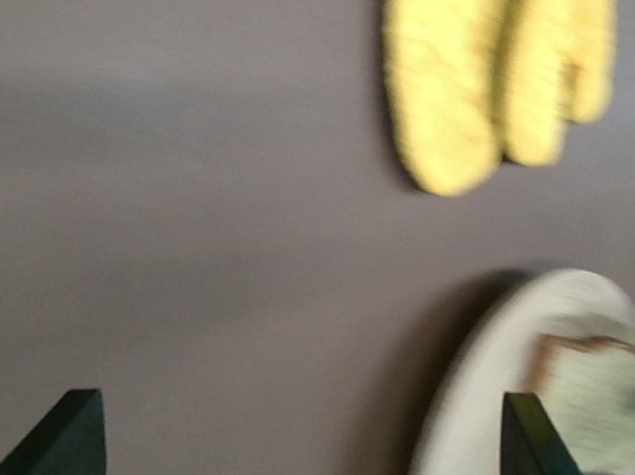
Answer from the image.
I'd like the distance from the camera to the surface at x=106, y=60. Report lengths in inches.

11.1 inches

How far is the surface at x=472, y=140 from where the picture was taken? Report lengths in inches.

16.5 inches

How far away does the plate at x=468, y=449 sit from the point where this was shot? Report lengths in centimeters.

45.6 centimeters

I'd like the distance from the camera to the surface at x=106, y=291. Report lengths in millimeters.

299 millimeters

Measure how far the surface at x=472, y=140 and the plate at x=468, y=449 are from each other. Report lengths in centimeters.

20.5 centimeters

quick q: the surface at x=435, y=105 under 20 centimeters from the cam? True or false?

false

